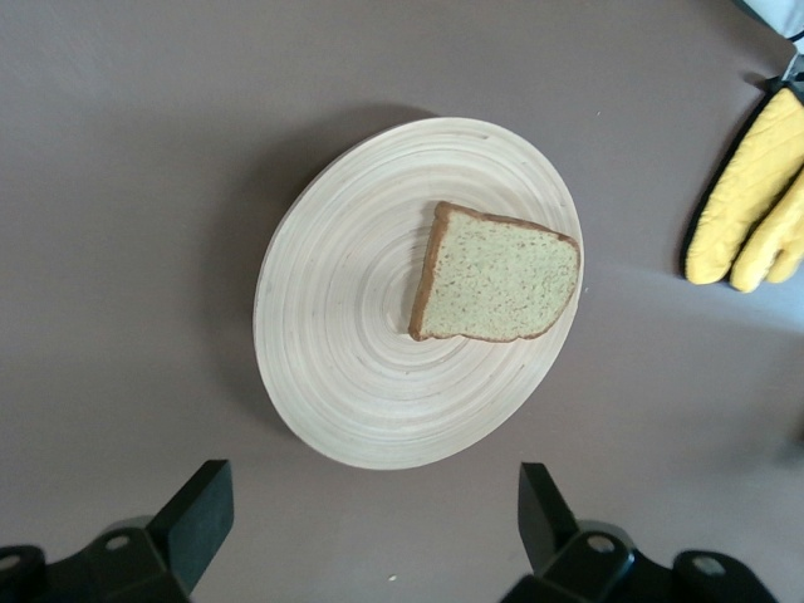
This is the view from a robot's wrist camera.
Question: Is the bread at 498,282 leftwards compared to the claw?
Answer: no

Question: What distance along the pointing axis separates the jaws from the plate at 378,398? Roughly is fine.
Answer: 11 inches more.

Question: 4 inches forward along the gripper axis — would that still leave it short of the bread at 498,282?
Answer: yes

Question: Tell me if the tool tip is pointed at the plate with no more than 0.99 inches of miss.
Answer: no

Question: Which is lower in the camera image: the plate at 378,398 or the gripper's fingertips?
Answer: The gripper's fingertips are lower in the camera image.

